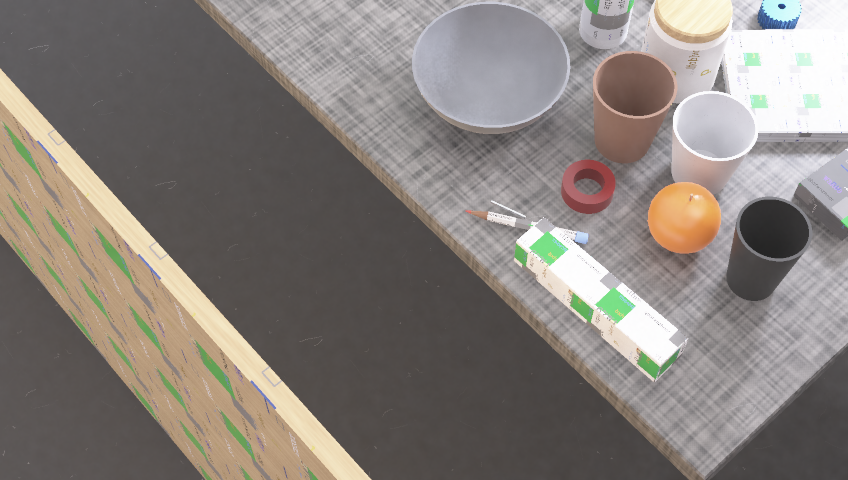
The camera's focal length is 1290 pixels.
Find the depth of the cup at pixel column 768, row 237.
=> 1.25 meters
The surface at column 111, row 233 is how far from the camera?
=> 1.15 meters
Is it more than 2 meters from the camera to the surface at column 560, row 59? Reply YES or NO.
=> NO
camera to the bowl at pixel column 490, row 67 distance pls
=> 1.41 meters
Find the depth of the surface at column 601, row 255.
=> 1.29 meters
